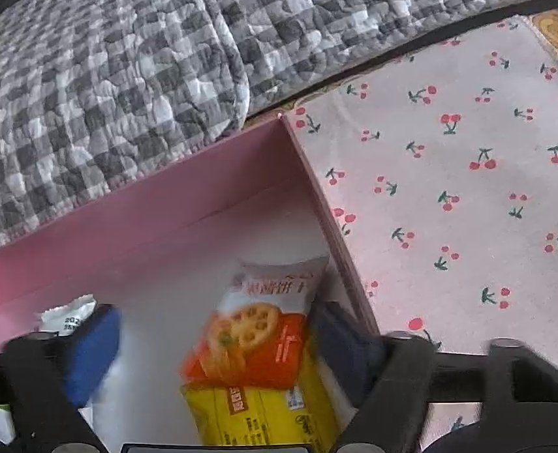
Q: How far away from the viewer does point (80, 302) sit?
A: 250 millimetres
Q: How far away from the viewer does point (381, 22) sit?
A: 289 millimetres
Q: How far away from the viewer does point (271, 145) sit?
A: 258 millimetres
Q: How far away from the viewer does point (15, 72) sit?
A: 369 millimetres
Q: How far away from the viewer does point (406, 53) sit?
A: 299 millimetres
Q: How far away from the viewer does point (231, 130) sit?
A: 295 millimetres
